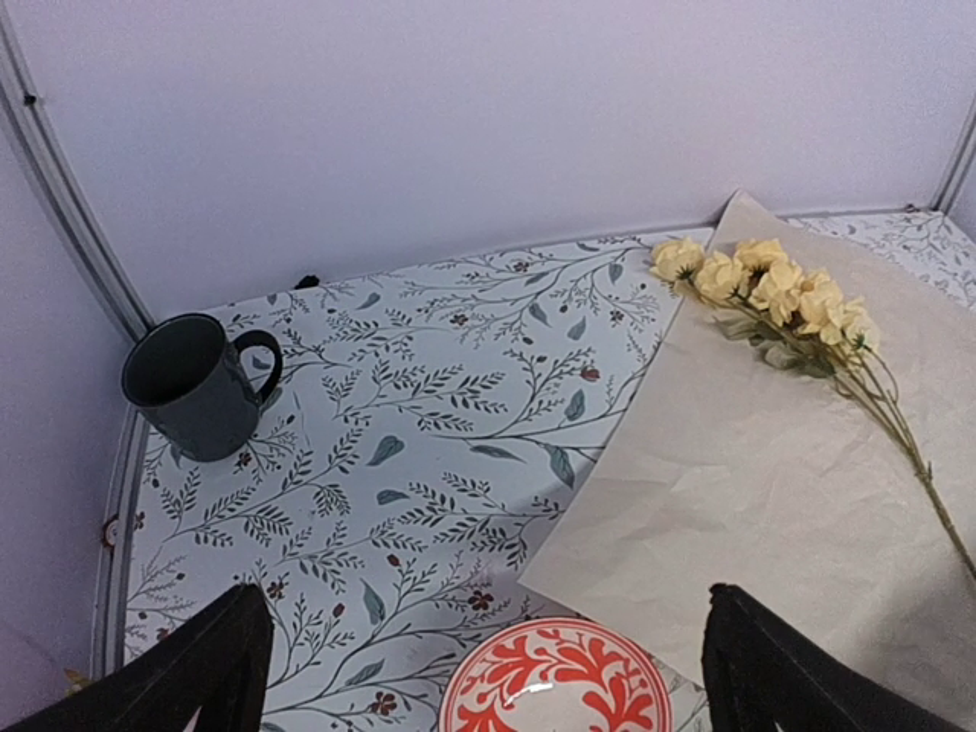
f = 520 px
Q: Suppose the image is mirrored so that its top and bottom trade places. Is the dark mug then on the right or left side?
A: left
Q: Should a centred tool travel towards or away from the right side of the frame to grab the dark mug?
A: away from
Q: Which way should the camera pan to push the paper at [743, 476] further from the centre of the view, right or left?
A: left
